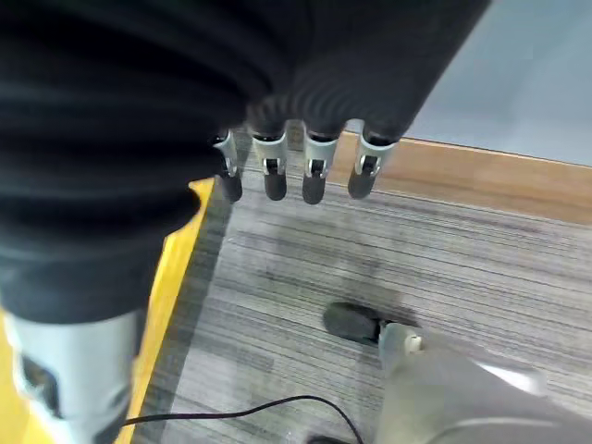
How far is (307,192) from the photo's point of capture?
21.3 centimetres

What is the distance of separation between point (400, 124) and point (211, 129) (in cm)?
7.2

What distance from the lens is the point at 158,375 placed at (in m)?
0.607

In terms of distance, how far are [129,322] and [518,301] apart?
665 mm

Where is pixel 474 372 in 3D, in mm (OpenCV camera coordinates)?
(136, 96, 209)

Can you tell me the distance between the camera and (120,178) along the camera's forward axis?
48mm

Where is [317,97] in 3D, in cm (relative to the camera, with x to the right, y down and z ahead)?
(1.0, -4.1, 8.6)

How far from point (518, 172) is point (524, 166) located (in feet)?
0.061

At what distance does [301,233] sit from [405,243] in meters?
0.205

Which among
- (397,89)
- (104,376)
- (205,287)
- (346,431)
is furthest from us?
(205,287)

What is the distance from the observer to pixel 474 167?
0.425 m

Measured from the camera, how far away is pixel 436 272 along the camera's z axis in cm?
56.0

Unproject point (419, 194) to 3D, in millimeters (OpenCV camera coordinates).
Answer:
(254, -77, 545)

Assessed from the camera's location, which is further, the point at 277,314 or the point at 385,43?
the point at 277,314

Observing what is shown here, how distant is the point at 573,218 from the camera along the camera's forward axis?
52.0 centimetres

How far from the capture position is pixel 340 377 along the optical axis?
533 mm

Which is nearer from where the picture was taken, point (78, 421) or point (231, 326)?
point (78, 421)

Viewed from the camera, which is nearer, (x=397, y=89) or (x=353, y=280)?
(x=397, y=89)

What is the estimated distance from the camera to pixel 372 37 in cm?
6.5

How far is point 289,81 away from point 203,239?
1.919 ft

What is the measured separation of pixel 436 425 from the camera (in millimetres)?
151

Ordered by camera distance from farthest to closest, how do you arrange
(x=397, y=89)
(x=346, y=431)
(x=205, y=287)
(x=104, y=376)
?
(x=205, y=287)
(x=346, y=431)
(x=397, y=89)
(x=104, y=376)

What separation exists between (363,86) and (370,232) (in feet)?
1.712
